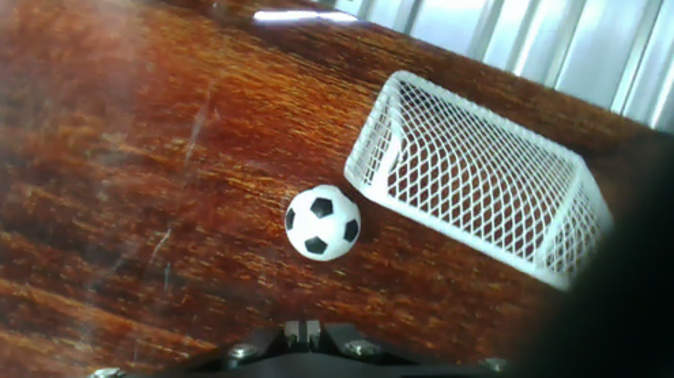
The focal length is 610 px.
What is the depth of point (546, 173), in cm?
31.2
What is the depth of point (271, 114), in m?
0.30
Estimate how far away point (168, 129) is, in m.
0.29
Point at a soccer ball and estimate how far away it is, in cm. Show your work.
Location: (323, 215)
Endpoints: (295, 197), (348, 250)
Size in pixels = √((348 − 295)² + (250 − 197)²) = 75 px
Actual size ≈ 3.4 cm
Distance = focal length × actual size / size in pixels = 610 × 3.4 / 75 = 27.7 cm
